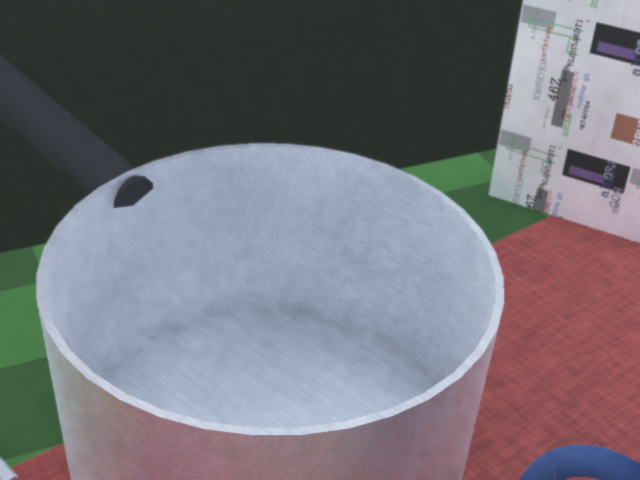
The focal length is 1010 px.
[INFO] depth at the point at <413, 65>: 99.4 cm
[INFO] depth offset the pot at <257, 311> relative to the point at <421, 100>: -53.2 cm
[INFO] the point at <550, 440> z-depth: 43.8 cm
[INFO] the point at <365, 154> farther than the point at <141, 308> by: 57.6 cm
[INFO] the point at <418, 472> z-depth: 34.5 cm
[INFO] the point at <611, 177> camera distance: 54.6 cm
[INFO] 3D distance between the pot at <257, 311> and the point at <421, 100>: 57.6 cm
